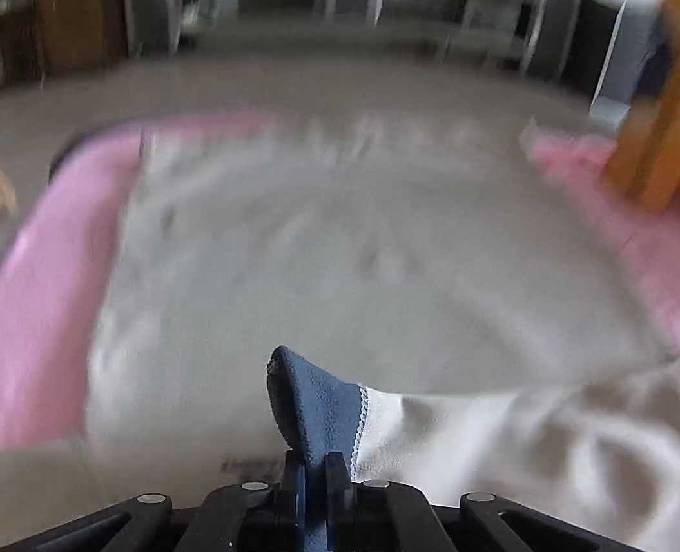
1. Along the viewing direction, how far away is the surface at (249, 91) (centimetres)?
In this image, the depth of the surface at (249, 91) is roughly 163.1 centimetres.
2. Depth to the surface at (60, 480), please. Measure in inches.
The estimated depth of the surface at (60, 480) from the camera is 7.2 inches.
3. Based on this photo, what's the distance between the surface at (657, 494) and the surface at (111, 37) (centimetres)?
From the surface at (657, 494) to the surface at (111, 37) it is 228.5 centimetres.
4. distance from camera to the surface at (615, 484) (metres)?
Measured from the camera, the surface at (615, 484) is 0.206 metres away.
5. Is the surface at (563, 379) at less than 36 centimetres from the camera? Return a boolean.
True
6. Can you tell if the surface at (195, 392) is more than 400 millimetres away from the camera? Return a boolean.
False
